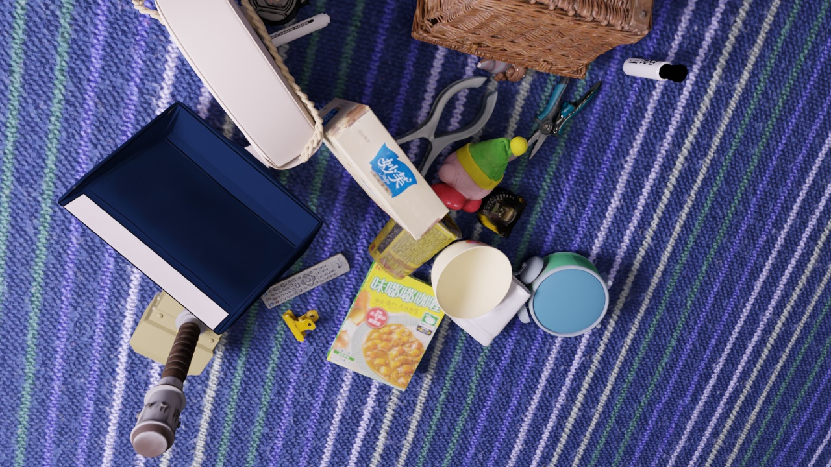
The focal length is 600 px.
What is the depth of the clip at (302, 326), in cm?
88.9
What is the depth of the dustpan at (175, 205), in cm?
72.6
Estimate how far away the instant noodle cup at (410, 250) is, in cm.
84.0
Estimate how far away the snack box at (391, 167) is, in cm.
73.2
